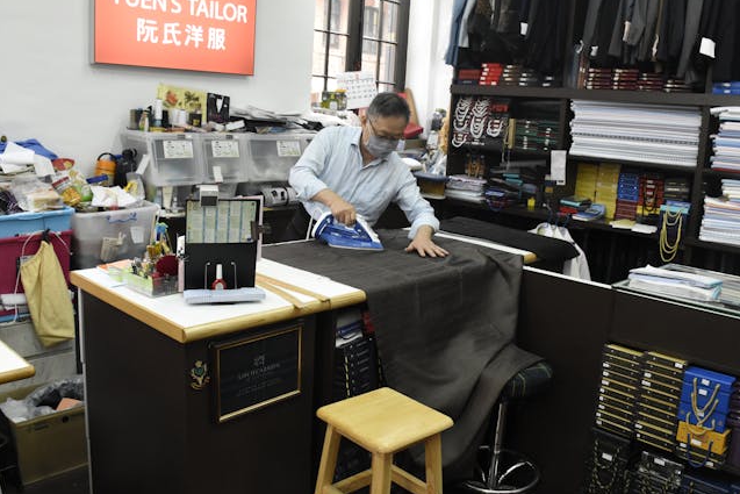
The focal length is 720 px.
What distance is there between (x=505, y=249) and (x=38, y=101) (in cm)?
255

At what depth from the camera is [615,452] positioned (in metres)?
2.46

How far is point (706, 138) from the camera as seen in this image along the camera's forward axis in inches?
142

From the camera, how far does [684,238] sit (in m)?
3.72

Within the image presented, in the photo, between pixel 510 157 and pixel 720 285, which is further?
pixel 510 157

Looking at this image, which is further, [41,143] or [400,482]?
[41,143]

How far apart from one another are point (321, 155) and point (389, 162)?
0.31 meters

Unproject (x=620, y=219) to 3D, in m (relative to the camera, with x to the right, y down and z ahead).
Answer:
(1.44, -0.16, 4.10)

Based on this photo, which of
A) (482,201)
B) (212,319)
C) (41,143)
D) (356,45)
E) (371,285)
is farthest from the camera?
(356,45)

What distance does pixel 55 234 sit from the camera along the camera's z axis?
3224 millimetres

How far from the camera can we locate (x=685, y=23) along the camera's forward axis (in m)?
3.59

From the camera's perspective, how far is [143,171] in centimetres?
384

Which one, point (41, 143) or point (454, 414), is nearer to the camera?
point (454, 414)

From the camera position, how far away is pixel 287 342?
2.08 meters

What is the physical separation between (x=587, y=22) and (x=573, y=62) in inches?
11.3

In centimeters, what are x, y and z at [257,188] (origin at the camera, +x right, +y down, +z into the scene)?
(-67, -35, 427)

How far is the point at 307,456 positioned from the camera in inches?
87.5

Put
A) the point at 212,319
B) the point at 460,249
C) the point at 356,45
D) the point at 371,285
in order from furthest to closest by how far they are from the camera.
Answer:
the point at 356,45 > the point at 460,249 > the point at 371,285 > the point at 212,319

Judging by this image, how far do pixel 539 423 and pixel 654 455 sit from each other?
18.2 inches

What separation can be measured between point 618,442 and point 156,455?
4.98 feet

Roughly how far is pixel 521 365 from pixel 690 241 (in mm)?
1711

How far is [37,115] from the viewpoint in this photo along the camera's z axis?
3.77 metres

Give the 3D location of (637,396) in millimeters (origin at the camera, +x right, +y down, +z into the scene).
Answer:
(897, 503, 2403)
